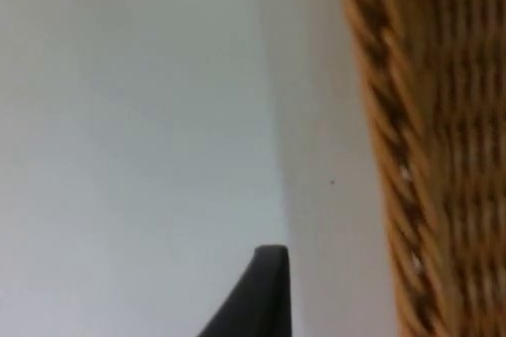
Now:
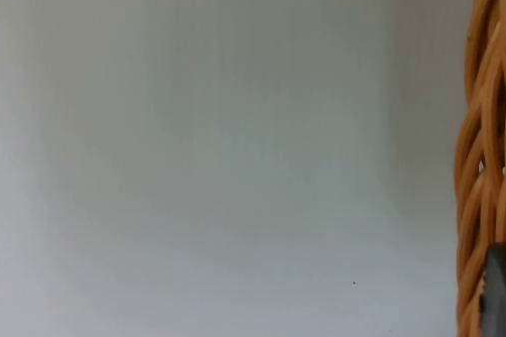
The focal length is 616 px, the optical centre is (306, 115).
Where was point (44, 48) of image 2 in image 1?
out of view
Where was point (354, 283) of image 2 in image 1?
out of view
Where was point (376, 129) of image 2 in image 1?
out of view
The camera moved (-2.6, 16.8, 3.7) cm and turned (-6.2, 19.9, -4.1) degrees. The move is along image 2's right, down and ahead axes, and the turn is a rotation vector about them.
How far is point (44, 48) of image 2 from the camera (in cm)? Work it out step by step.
Same point in image 1: out of view, so can't triangulate
Depth by eye ~ 19.8 cm
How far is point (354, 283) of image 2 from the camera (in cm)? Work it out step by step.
Same point in image 1: out of view, so can't triangulate
Depth by eye ~ 27.3 cm
